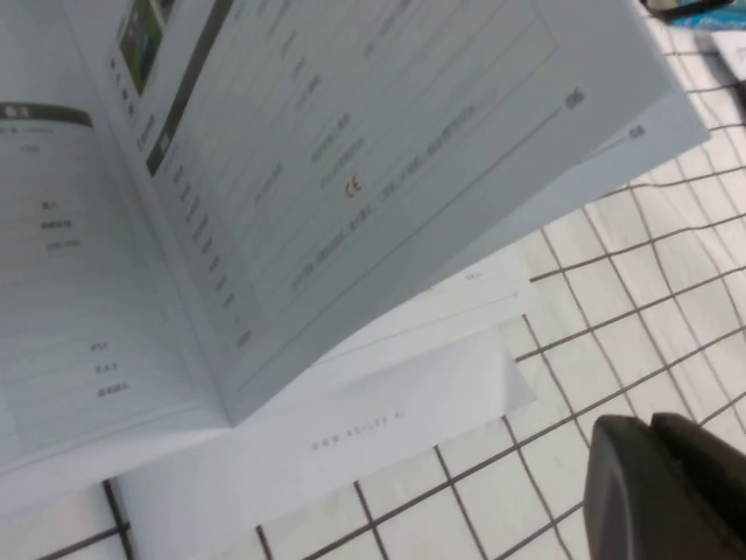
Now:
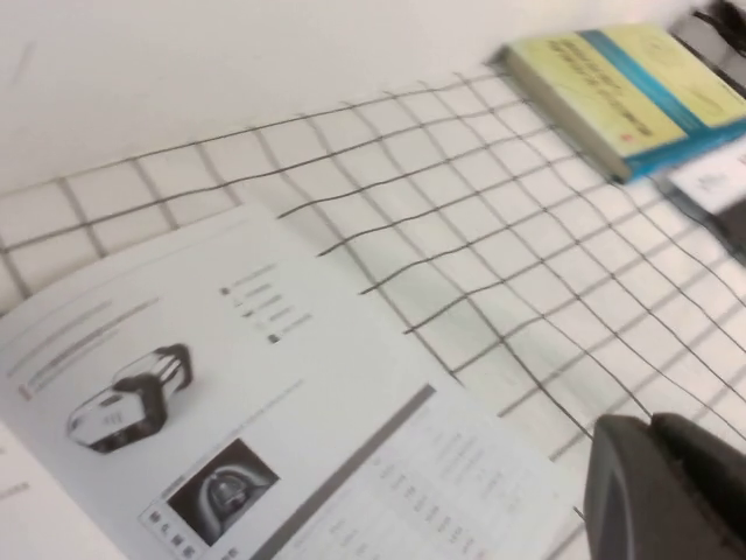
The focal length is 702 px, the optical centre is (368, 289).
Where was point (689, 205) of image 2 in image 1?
[721, 68]
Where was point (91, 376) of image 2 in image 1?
out of view
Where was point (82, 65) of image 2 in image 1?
out of view
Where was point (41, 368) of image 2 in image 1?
out of view
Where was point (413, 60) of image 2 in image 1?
out of view
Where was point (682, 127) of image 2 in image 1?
out of view
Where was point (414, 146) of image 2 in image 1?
out of view
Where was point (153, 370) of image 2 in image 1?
out of view
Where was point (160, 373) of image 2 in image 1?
out of view
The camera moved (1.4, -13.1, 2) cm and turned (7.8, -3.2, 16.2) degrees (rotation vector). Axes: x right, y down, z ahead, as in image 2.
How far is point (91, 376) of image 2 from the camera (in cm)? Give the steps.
Same point in image 1: out of view, so can't triangulate
Estimated depth ≈ 36.3 cm
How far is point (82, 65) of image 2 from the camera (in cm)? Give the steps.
Same point in image 1: out of view, so can't triangulate
Estimated depth ≈ 40.7 cm
